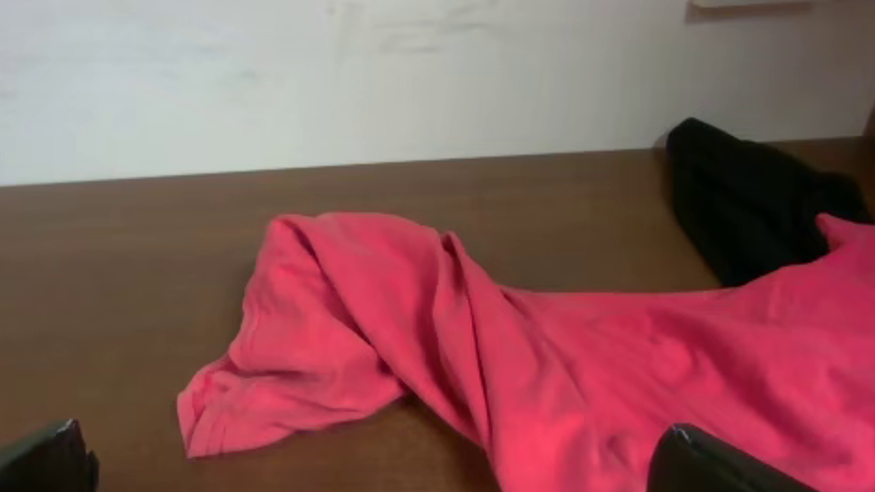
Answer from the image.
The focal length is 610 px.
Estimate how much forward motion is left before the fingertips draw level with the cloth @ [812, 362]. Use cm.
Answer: 17.8 cm forward.
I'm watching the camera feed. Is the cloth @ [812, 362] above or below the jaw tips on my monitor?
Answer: The cloth @ [812, 362] appears above the jaw tips in the frame.
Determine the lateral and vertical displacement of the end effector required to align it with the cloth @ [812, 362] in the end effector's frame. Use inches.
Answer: Move 8.8 in to the right and 4.5 in down.
